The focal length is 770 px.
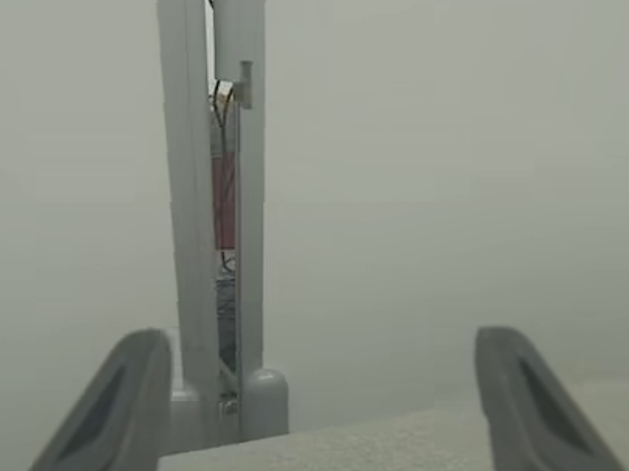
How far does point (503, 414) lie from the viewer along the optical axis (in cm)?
9.1

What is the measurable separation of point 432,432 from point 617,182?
15.41 inches

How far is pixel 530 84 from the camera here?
61.7 cm

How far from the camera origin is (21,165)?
525mm

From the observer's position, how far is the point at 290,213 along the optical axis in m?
0.610

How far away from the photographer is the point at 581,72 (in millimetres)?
624

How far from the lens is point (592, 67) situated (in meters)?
0.625

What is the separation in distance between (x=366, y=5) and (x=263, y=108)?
10.5cm

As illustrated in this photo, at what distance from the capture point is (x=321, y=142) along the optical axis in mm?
592

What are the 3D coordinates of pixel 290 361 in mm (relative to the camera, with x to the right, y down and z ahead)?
(-22, 109, 668)

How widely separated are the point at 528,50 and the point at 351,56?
14.6 cm

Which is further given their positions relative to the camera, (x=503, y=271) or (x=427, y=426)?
(x=503, y=271)

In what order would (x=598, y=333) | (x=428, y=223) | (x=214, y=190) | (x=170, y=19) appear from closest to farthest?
(x=170, y=19) < (x=214, y=190) < (x=428, y=223) < (x=598, y=333)

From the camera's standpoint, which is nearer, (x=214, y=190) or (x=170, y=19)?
(x=170, y=19)

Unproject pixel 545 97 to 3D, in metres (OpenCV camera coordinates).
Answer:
(0.187, -0.113, 0.625)

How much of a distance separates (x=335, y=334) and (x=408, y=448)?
30.3 cm

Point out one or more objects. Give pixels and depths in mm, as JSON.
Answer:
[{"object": "grey metal post", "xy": [190, 64], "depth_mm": 537}]

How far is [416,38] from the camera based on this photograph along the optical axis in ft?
1.896
